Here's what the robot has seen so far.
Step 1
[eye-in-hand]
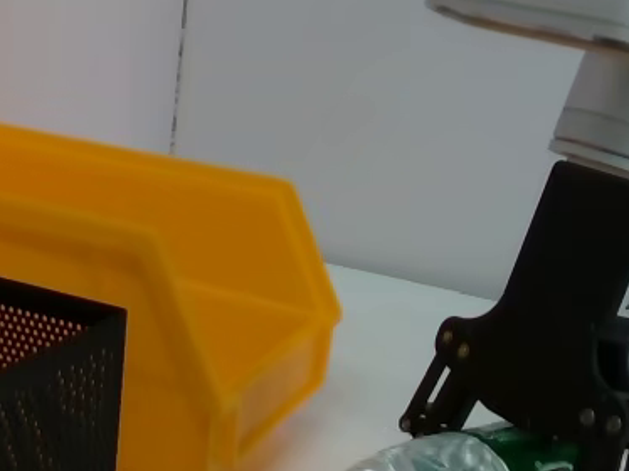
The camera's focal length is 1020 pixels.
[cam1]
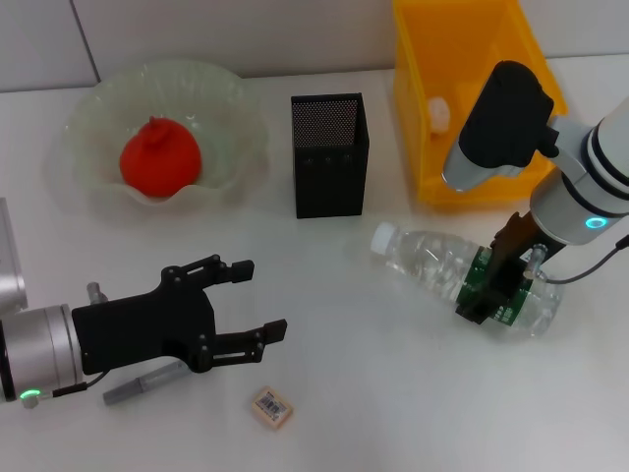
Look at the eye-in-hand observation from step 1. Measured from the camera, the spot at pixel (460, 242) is 793 mm away.
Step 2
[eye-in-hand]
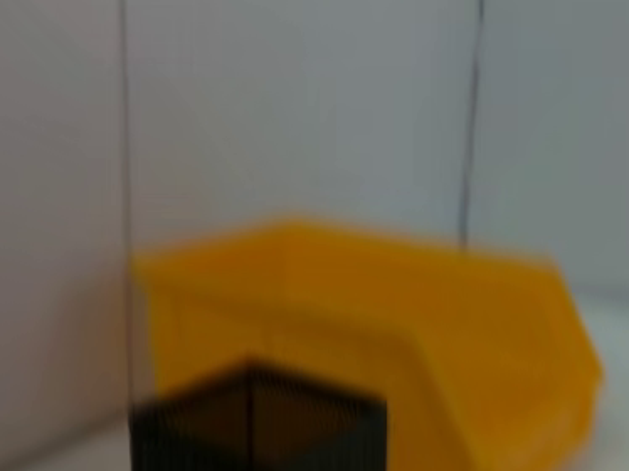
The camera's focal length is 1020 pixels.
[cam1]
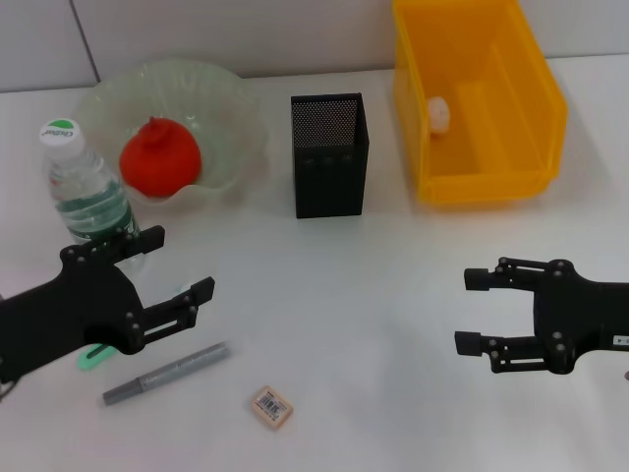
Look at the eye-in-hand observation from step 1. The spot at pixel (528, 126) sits 758 mm from the camera.
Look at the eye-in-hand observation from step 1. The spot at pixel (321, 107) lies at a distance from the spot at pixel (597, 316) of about 465 mm.
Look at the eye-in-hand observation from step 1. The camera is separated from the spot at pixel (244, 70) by 819 mm.
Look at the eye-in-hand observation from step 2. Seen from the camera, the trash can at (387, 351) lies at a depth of 455 mm.
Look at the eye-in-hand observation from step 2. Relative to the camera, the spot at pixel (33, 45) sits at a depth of 525 mm.
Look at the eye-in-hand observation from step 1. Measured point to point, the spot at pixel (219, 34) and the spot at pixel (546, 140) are 268 mm apart.
